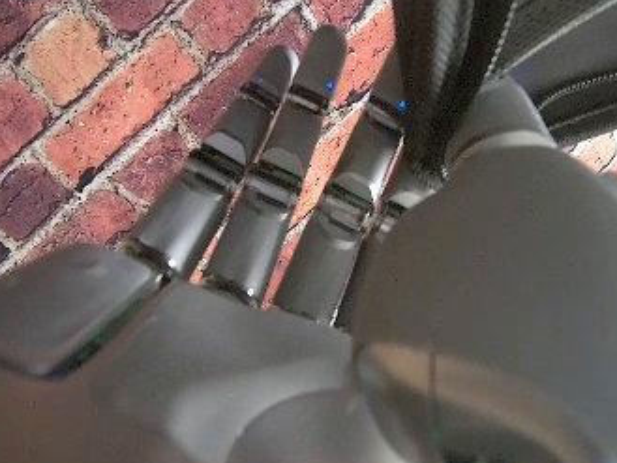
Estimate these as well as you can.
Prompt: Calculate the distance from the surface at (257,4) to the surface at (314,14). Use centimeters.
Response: Straight line: 6.7 cm.

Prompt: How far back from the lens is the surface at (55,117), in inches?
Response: 18.6 in from the camera.

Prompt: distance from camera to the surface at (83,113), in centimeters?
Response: 47.6 cm, roughly.

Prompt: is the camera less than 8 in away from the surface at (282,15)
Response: No

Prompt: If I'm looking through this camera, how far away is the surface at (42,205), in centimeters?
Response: It's about 49.8 cm away.

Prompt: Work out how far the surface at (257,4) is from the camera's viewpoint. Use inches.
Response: I'd estimate 18.7 in.

